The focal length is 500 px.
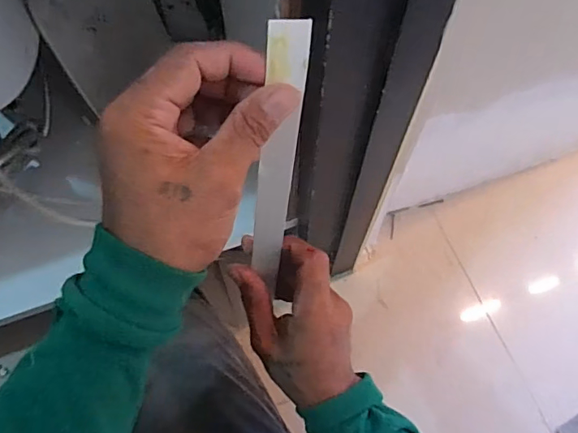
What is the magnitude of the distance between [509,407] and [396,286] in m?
0.254

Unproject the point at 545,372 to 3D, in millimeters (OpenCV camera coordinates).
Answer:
(410, 249, 797)

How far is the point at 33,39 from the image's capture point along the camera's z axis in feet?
1.903

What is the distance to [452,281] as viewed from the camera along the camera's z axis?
86.1 cm

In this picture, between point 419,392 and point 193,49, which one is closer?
point 193,49

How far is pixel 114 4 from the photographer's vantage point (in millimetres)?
677

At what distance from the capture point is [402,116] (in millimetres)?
451

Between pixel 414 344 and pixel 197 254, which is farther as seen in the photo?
pixel 414 344

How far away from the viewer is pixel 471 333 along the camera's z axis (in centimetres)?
83.2

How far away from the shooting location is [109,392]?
0.861ft

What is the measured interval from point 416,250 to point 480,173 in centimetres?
18.9

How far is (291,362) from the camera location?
388mm

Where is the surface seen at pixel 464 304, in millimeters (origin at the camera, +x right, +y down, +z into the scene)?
(297, 149, 844)

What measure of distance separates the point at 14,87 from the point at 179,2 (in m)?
0.279

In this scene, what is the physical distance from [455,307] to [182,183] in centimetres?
70.1

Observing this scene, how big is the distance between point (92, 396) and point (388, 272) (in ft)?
2.204

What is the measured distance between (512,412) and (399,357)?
18.9cm

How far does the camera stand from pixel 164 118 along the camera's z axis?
0.250 metres

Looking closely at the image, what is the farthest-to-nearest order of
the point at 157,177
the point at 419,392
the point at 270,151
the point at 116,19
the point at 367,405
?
the point at 419,392
the point at 116,19
the point at 367,405
the point at 270,151
the point at 157,177

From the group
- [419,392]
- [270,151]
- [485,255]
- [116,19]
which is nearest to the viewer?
[270,151]

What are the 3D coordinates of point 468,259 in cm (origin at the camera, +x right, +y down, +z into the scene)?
(32.4, 7.8, 89.9)

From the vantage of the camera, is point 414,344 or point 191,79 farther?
point 414,344

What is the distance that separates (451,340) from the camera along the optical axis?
2.732ft
